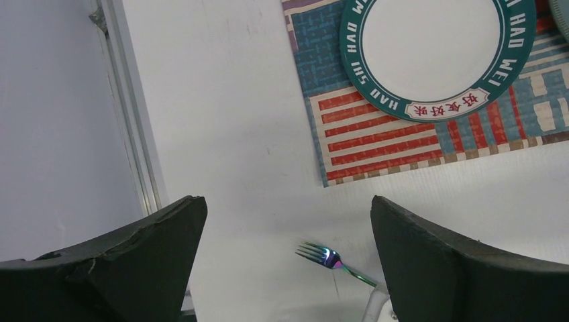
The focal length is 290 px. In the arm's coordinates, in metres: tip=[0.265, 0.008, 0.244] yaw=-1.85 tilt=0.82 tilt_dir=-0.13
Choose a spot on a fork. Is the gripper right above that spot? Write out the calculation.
Fork: pixel (319, 254)
Going straight down, the gripper lands at: (316, 165)
Offset right in the picture ~ 0.004 m
Offset up in the picture ~ -0.114 m
Picture right, in the arm's axes = (cos(yaw), sin(yaw)) = (cos(-1.85), sin(-1.85)) = (-0.276, -0.961)
Picture up, in the arm's axes = (-sin(yaw), cos(yaw)) = (0.961, -0.276)
Move = offset right * picture right + offset up * picture up = 0.004 * (-0.276, -0.961) + (-0.114) * (0.961, -0.276) = (-0.111, 0.028) m
Target = tip + move = (0.265, 0.008) + (-0.111, 0.028) = (0.154, 0.036) m
Distance to move = sqrt((-0.111)**2 + 0.028**2) = 0.114 m
Lined up (within 0.02 m)? 0.114 >= 0.02, so no
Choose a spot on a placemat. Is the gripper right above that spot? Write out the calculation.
Placemat: pixel (370, 144)
Going straight down, the gripper lands at: (316, 165)
Offset right in the picture ~ 0.065 m
Offset up in the picture ~ 0.027 m
Picture right, in the arm's axes = (cos(yaw), sin(yaw)) = (cos(-1.85), sin(-1.85)) = (-0.276, -0.961)
Picture up, in the arm's axes = (-sin(yaw), cos(yaw)) = (0.961, -0.276)
Move = offset right * picture right + offset up * picture up = 0.065 * (-0.276, -0.961) + 0.027 * (0.961, -0.276) = (0.008, -0.070) m
Target = tip + move = (0.265, 0.008) + (0.008, -0.070) = (0.273, -0.062) m
Distance to move = sqrt(0.008**2 + (-0.070)**2) = 0.070 m
Lined up (within 0.02 m)? 0.070 >= 0.02, so no
